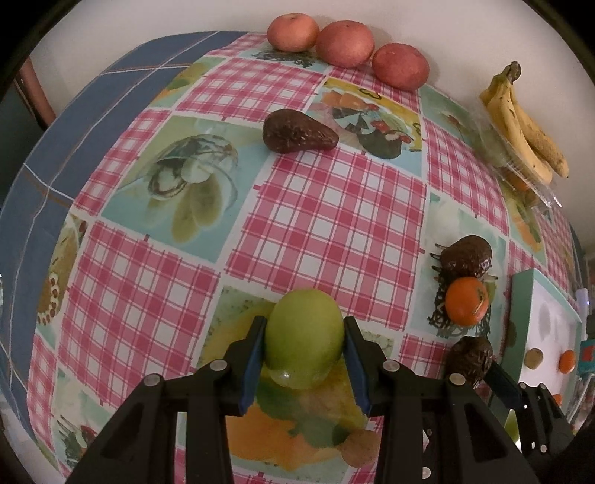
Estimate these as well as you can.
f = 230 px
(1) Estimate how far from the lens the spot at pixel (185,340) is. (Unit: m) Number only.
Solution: 0.118
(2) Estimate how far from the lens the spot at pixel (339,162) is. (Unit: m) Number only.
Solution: 0.163
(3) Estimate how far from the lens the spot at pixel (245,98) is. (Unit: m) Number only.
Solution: 0.170
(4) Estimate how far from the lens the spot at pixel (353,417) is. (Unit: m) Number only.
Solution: 0.118
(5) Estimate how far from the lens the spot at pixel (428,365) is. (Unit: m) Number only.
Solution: 0.133
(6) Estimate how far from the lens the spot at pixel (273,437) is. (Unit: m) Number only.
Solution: 0.108
